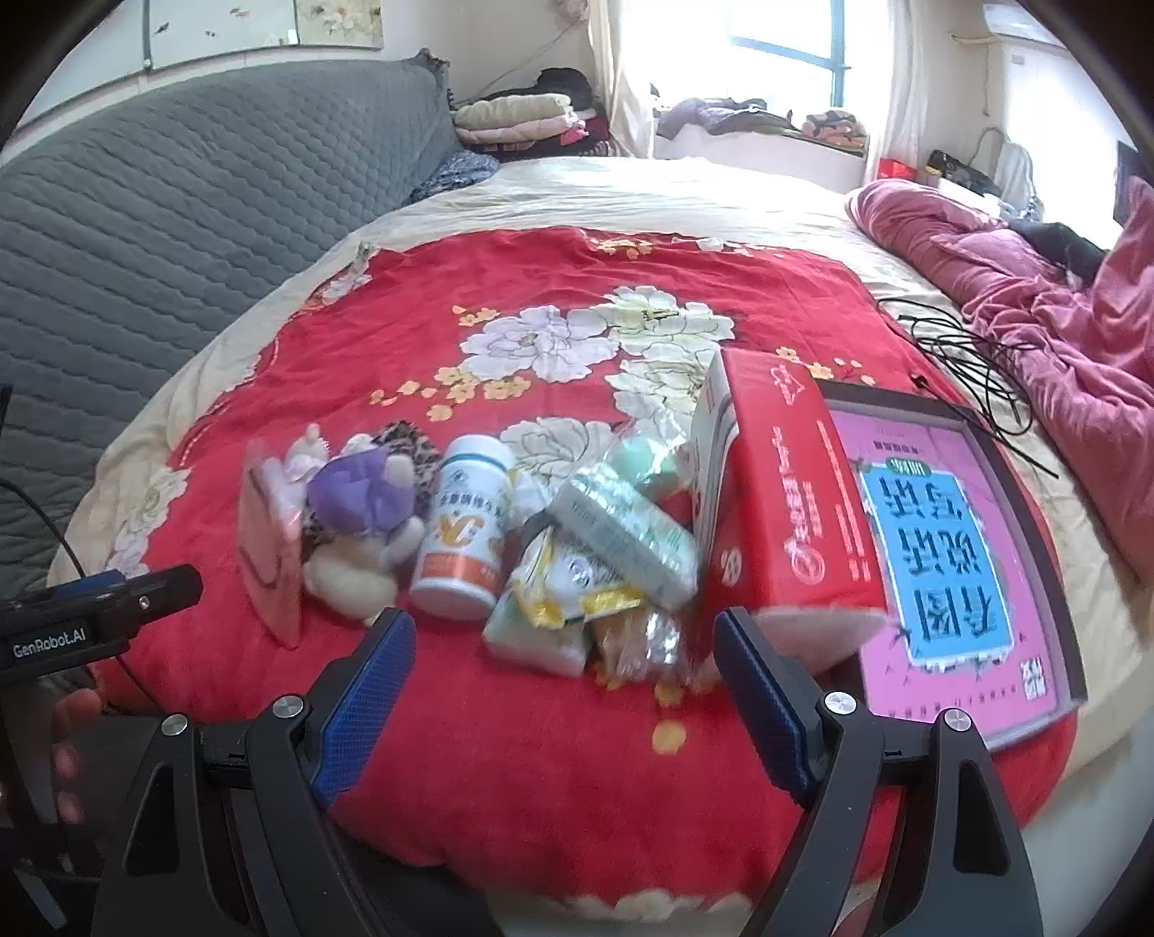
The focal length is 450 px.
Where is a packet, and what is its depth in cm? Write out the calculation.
Pixel: (620, 535)
Edges: (567, 481), (697, 589)
Size in the image = sqrt((697 - 567)^2 + (589 - 481)^2) = 169 px
Actual size ≈ 7.6 cm
Depth = focal length * actual size / size in the image = 450 * 7.6 / 169 = 20.2 cm
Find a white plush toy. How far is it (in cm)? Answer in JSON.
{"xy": [353, 569], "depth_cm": 23.0}
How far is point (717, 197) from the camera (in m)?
0.92
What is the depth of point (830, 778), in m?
0.05
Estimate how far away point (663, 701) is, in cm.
20.3
